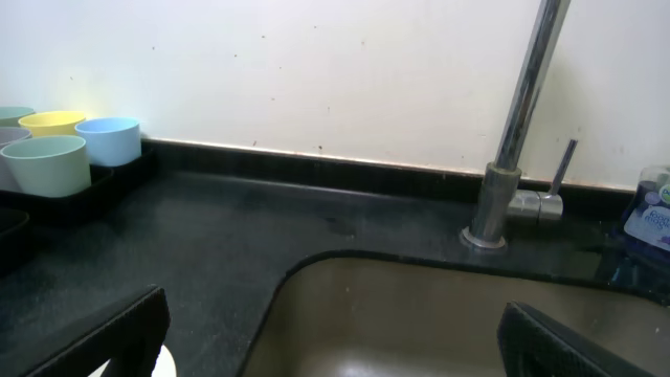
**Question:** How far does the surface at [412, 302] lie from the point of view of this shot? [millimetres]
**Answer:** About 373 mm from the camera.

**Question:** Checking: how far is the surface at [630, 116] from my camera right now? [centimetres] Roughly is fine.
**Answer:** Roughly 43 cm.

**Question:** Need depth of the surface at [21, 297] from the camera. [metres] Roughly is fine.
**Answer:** Maybe 0.30 m.

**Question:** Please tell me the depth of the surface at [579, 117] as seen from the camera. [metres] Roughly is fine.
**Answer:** The surface at [579, 117] sits about 0.44 m away.

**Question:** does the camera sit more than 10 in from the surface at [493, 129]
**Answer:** yes

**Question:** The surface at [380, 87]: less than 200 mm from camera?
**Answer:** no

